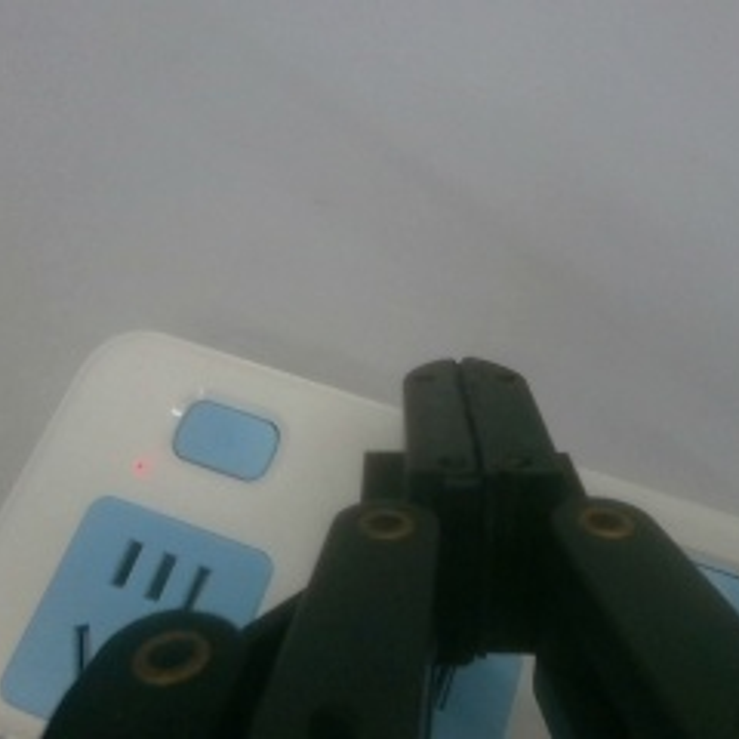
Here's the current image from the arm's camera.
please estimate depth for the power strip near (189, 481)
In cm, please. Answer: Roughly 11.7 cm.
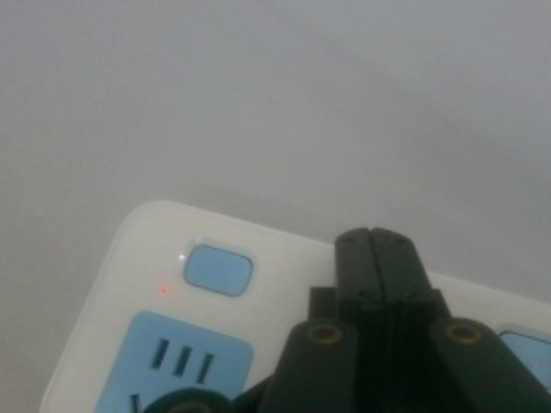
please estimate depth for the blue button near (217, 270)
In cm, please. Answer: Roughly 11.7 cm.
